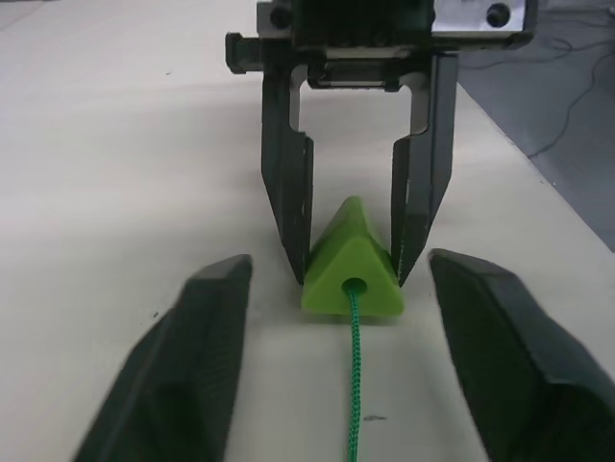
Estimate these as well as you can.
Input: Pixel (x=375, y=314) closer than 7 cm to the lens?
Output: no
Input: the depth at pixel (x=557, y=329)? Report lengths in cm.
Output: about 6.1 cm
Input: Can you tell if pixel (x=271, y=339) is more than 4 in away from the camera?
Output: yes
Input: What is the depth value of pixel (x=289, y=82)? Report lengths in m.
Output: about 0.120 m
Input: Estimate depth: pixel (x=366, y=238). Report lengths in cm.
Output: about 11.1 cm
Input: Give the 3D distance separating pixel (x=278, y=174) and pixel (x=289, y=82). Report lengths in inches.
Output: about 1.2 in
